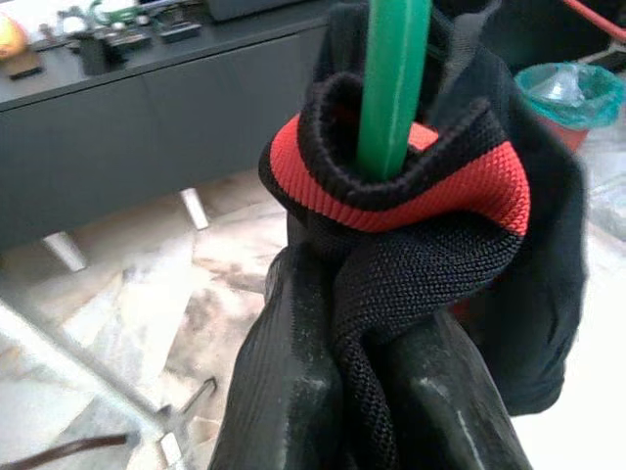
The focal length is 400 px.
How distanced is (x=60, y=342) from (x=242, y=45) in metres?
0.743

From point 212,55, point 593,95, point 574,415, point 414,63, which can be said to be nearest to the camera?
point 414,63

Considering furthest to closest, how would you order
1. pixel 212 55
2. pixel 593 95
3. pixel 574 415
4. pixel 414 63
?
pixel 593 95 → pixel 212 55 → pixel 574 415 → pixel 414 63

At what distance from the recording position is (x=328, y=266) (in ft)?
0.243

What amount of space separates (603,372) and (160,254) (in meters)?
1.128

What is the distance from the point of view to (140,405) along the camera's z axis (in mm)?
460

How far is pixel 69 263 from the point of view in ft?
3.759

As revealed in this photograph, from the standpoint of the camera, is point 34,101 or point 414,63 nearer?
point 414,63

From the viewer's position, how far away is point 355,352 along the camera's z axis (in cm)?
5.7

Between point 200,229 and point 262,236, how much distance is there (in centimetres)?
20.9

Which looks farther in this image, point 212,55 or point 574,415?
point 212,55

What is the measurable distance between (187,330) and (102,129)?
50.6 centimetres

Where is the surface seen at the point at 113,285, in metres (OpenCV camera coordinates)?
(-0.575, 0.146, 1.107)

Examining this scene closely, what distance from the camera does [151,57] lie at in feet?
2.793

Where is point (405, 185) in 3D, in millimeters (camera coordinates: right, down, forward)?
(13, -7, 56)

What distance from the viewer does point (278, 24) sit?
0.904 meters

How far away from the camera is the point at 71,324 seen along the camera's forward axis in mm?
1034

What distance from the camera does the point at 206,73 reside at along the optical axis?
885mm

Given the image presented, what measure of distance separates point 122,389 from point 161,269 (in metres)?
0.727

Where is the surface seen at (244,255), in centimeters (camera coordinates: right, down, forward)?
(-21.0, 6.1, 112.6)

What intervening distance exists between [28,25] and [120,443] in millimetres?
1056

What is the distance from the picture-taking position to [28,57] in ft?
3.099
